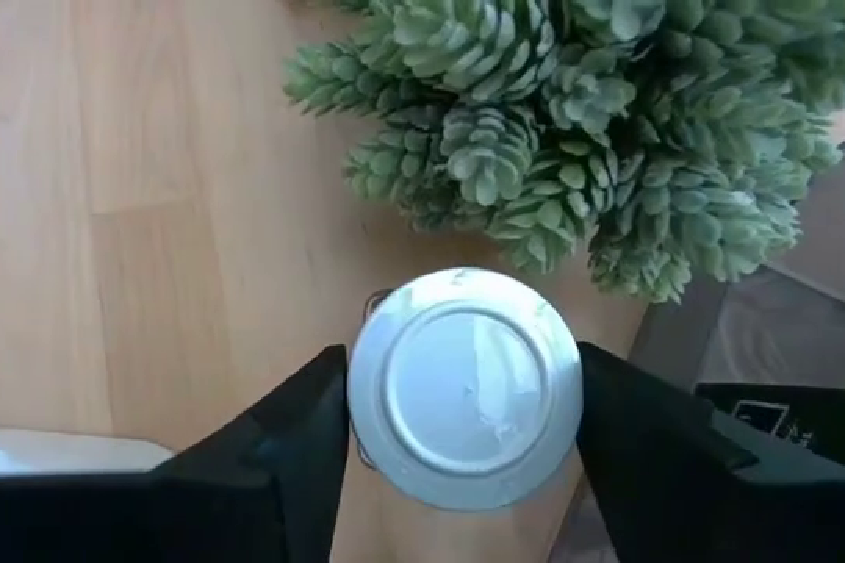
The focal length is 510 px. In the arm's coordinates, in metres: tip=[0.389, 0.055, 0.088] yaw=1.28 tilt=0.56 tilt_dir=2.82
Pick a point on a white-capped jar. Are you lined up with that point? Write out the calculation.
White-capped jar: at (467, 385)
Going straight down, the gripper lands at: (459, 368)
Error right in the image ~ -0.001 m
Error up in the image ~ -0.003 m
Image right, in the arm's axes = (cos(yaw), sin(yaw)) = (cos(1.28), sin(1.28)) = (0.287, 0.958)
Image up, in the arm's axes = (-sin(yaw), cos(yaw)) = (-0.958, 0.287)
Move = error right * image right + error up * image up = -0.001 * (0.287, 0.958) + (-0.003) * (-0.958, 0.287) = (0.003, -0.002) m
Goal = tip + move = (0.389, 0.055) + (0.003, -0.002) = (0.392, 0.053) m
Distance to move = sqrt(0.003**2 + (-0.002)**2) = 0.004 m
Lined up (within 0.02 m)? 0.004 < 0.02, so yes
